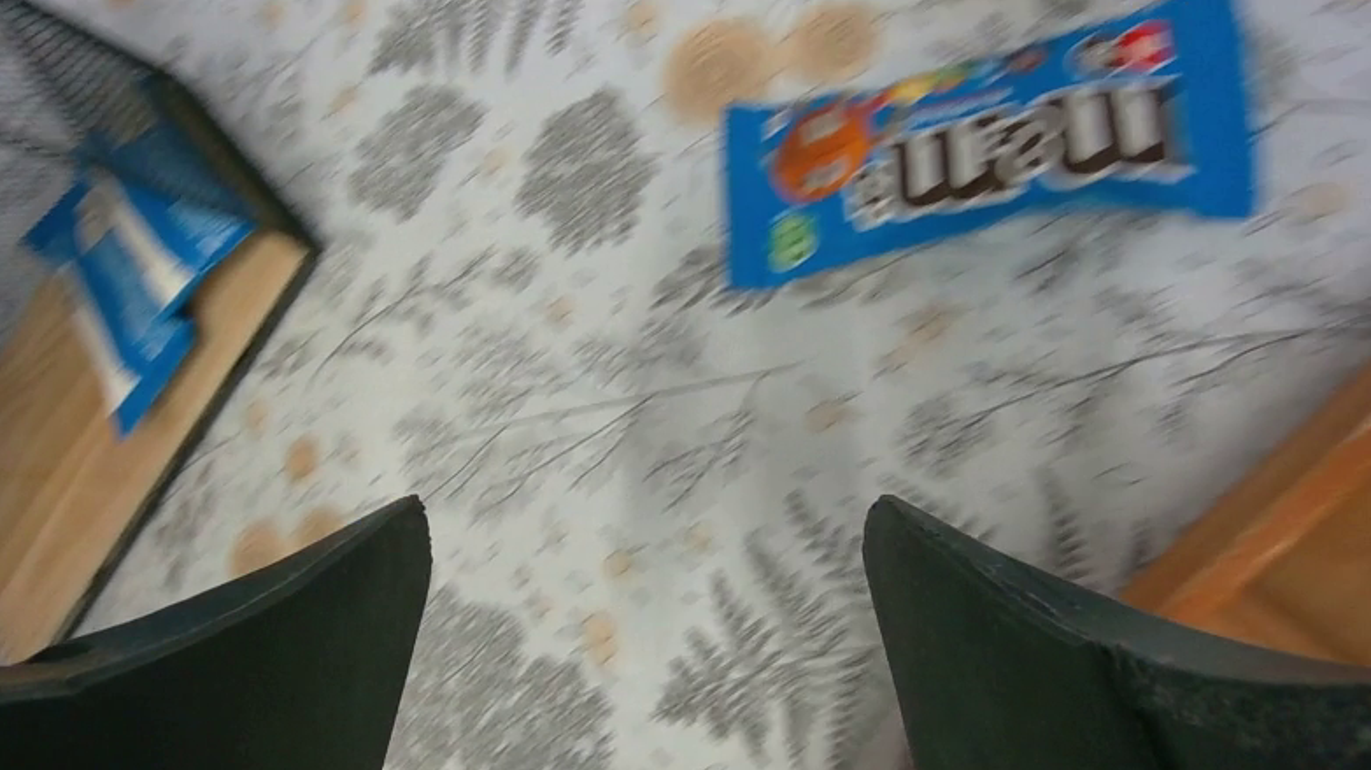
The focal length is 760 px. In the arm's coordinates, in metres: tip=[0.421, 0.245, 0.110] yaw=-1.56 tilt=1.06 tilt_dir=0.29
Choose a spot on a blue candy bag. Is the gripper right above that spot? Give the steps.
Blue candy bag: at (1093, 118)
Going straight down, the gripper lands at: (790, 513)
Offset right in the image ≈ 0.089 m
Offset up in the image ≈ 0.101 m
Image right, in the arm's axes = (cos(yaw), sin(yaw)) = (cos(-1.56), sin(-1.56)) = (0.011, -1.000)
Image up, in the arm's axes = (-sin(yaw), cos(yaw)) = (1.000, 0.011)
Move = offset right × image right + offset up × image up = 0.089 × (0.011, -1.000) + 0.101 × (1.000, 0.011) = (0.102, -0.088) m
New position = tip + move = (0.421, 0.245) + (0.102, -0.088) = (0.523, 0.157) m
Length of the move = √(0.102² + (-0.088)²) = 0.135 m
Lined up (within 0.02 m)? 0.135 ≥ 0.02, so no
